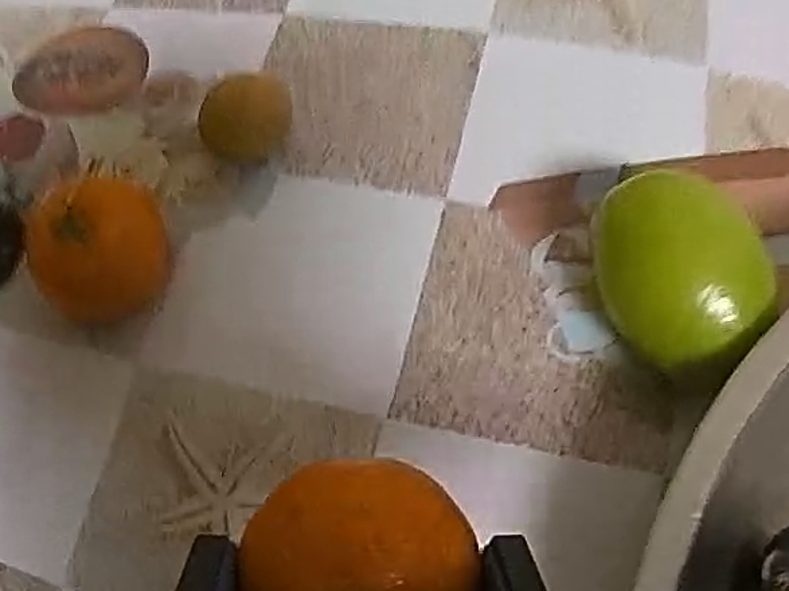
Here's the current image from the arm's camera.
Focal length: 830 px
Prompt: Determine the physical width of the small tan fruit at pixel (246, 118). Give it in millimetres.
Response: 26mm, roughly.

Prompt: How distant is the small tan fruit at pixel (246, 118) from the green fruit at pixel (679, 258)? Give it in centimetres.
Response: It's about 11.8cm.

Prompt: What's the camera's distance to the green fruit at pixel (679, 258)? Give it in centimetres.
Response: 16.3cm, roughly.

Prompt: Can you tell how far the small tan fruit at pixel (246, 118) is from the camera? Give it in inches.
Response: 8.5in from the camera.

